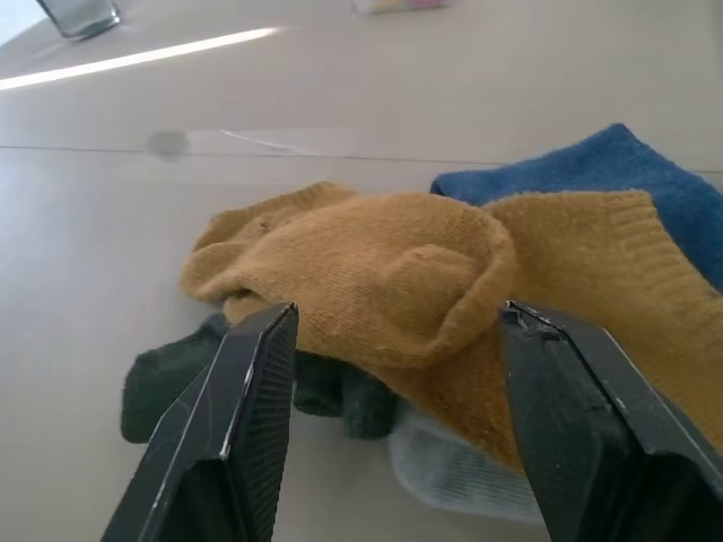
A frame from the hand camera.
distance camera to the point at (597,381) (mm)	64
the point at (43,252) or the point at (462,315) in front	point at (462,315)
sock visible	yes
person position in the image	no person visible
